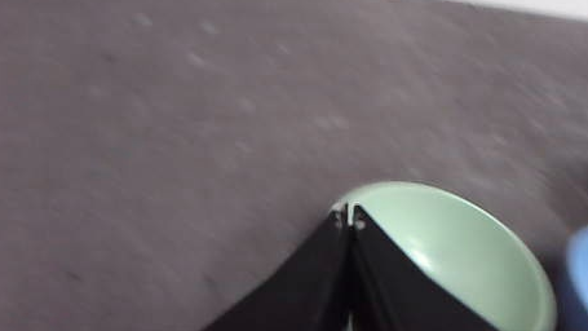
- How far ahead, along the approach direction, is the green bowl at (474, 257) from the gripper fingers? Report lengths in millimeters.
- 224 millimeters
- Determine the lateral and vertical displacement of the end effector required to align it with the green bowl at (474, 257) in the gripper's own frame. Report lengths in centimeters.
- Right by 8.6 centimeters, down by 16.5 centimeters
